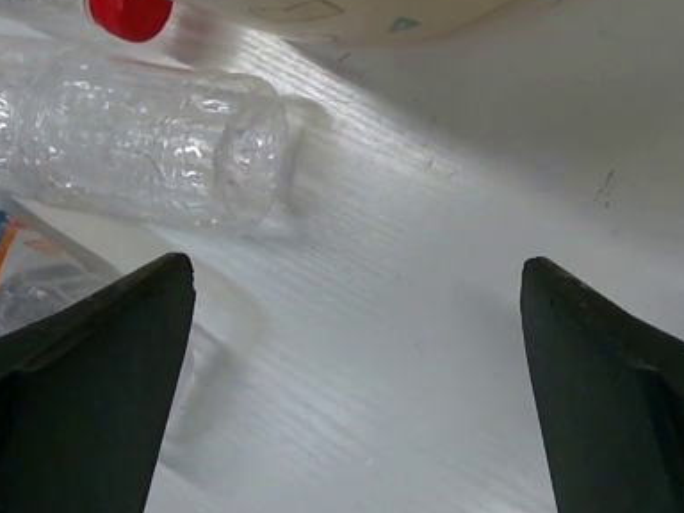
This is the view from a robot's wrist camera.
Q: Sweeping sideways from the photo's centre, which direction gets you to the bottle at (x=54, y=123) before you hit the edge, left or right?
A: left
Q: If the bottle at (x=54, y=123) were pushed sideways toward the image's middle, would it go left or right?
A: right
